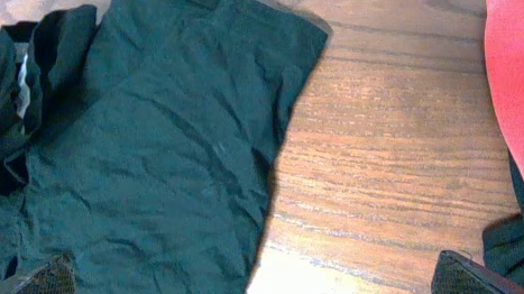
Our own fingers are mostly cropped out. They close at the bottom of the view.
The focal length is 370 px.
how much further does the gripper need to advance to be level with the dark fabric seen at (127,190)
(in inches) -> 9.4
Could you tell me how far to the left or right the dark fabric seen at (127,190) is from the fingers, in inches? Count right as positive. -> -4.9
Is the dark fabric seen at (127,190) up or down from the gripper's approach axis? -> down
